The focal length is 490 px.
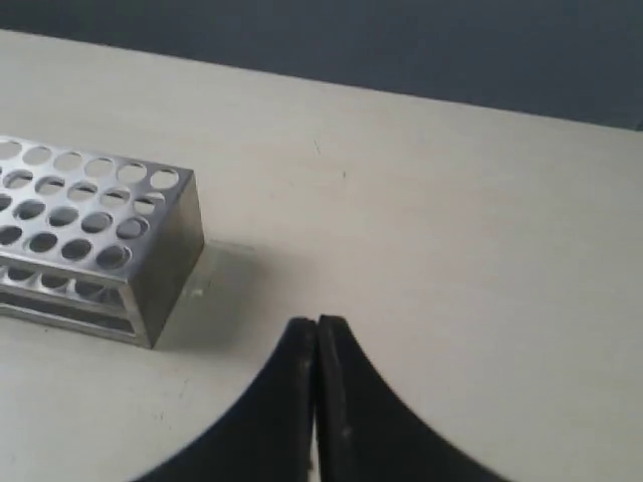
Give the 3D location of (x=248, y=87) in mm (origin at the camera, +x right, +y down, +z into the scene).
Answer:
(-89, -167, 619)

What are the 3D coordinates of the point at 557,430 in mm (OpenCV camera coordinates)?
(166, 147, 351)

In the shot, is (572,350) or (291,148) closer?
(572,350)

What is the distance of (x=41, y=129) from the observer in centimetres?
54.3

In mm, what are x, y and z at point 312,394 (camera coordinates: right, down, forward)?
(-1, 33, 95)

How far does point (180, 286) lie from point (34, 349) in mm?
111

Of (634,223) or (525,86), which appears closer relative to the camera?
(634,223)

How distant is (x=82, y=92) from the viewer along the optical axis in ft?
1.94

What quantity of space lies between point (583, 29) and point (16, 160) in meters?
0.74

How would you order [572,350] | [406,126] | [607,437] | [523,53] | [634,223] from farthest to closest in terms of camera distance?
[523,53] > [406,126] > [634,223] > [572,350] > [607,437]

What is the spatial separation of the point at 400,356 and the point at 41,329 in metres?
0.28

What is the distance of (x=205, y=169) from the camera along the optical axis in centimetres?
51.4

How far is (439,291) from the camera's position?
1.398 feet

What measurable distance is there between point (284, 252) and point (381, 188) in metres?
0.13

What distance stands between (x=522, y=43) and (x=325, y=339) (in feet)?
2.57

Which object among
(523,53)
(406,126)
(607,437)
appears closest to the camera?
(607,437)

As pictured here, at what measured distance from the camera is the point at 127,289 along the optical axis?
320 mm

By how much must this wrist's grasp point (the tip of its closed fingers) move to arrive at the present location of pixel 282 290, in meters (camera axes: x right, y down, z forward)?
(-0.031, 0.027, 0.297)

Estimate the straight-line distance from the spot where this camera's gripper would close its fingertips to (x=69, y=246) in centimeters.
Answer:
26.8

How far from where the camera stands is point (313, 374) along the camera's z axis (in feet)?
0.31

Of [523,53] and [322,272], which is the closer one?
[322,272]

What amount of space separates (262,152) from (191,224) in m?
0.16

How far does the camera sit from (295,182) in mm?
509

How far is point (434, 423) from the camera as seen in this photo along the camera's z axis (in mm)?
348

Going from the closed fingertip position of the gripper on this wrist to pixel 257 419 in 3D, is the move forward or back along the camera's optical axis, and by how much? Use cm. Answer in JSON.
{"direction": "back", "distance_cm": 4.6}

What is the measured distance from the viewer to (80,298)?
0.34 m

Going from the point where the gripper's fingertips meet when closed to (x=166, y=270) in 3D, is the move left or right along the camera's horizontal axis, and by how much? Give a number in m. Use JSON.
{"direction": "left", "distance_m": 0.114}
